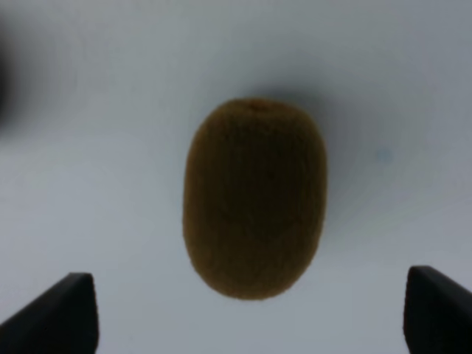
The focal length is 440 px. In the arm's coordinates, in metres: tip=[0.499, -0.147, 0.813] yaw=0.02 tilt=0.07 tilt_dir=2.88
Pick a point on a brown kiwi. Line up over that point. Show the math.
Brown kiwi: pixel (254, 195)
Spot straight below the gripper: (256, 229)
Error right in the image ≈ -0.001 m
Error up in the image ≈ 0.012 m
Image right, in the arm's axes = (cos(yaw), sin(yaw)) = (cos(0.02), sin(0.02)) = (1.000, 0.020)
Image up, in the arm's axes = (-sin(yaw), cos(yaw)) = (-0.020, 1.000)
Move = error right × image right + error up × image up = -0.001 × (1.000, 0.020) + 0.012 × (-0.020, 1.000) = (-0.001, 0.012) m
Target = tip + move = (0.499, -0.147) + (-0.001, 0.012) = (0.498, -0.135) m
Length of the move = √((-0.001)² + 0.012²) = 0.012 m
Lined up to begin with (within 0.02 m)? 0.012 < 0.02, so yes
